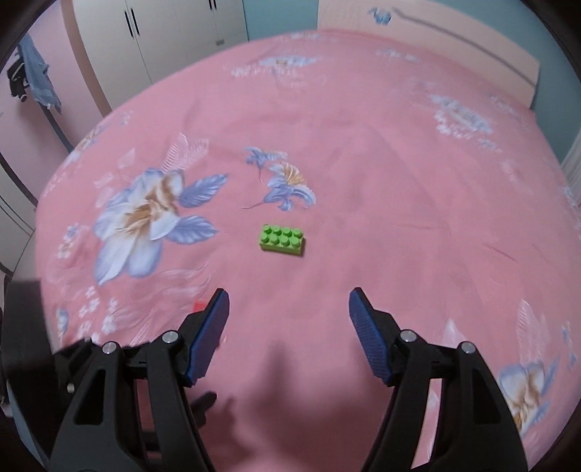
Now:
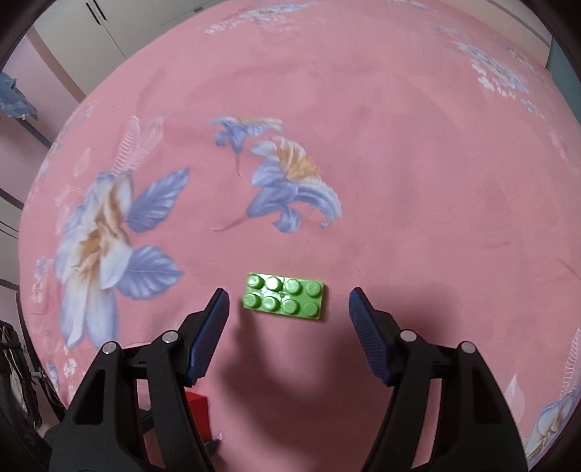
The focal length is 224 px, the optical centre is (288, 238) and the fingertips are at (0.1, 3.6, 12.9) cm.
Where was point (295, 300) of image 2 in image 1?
[287, 237]
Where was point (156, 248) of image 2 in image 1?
[201, 216]
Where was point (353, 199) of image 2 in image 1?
[323, 196]
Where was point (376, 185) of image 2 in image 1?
[337, 190]
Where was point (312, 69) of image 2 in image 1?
[310, 121]
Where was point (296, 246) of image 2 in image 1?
[289, 217]
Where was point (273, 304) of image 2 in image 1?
[275, 238]
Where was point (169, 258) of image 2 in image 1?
[209, 223]
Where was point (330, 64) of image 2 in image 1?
[322, 118]
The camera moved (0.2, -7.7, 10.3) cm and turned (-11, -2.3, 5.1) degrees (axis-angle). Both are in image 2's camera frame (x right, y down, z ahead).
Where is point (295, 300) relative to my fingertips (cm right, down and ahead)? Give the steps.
Same point in image 1: (287, 237)
Lens distortion: small
With the camera's turn undone = (287, 237) rotated by (11, 2.3, -5.1) degrees = (294, 193)
Shift in y = 193 − 300 = -107 px
Pixels from centre = 193 − 238 = -45 px
Depth = (focal length × move down − pixels from centre × move ahead) / shift = (224 × (-7.7) − (-45) × 10.3) / (-107) = (-1724.8 − (-463.5)) / (-107) = -1261.3 / (-107) = 11.8 cm
Right of the camera = (x − centre x) × depth / focal length = (295 − 288) × 11.8 / 224 = 0.4 cm
Down from the camera = (y − centre y) × depth / focal length = (300 − 238) × 11.8 / 224 = 3.3 cm
Offset = (right, down, depth) − fingertips = (0.4, 3.3, 11.8) − (0.1, 3.6, 12.9) = (0.3, -0.3, -1.1) cm
Between the fingers? yes
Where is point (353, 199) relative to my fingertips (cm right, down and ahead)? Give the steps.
Same point in image 1: (323, 196)
Lens distortion: small
With the camera's turn undone = (323, 196) rotated by (11, 2.3, -5.1) degrees = (328, 145)
Shift in y = 145 − 199 = -54 px
Pixels from centre = 145 − 238 = -93 px
Depth = (focal length × move down − pixels from centre × move ahead) / shift = (224 × (-7.7) − (-93) × 10.3) / (-54) = (-1724.8 − (-957.9)) / (-54) = -766.9 / (-54) = 14.2 cm
Right of the camera ≈ 4.3 cm
Down from the camera ≈ -2.6 cm
Offset = (right, down, depth) − fingertips = (4.3, -2.6, 14.2) − (0.1, 3.6, 12.9) = (4.2, -6.2, 1.3) cm
Between the fingers? no
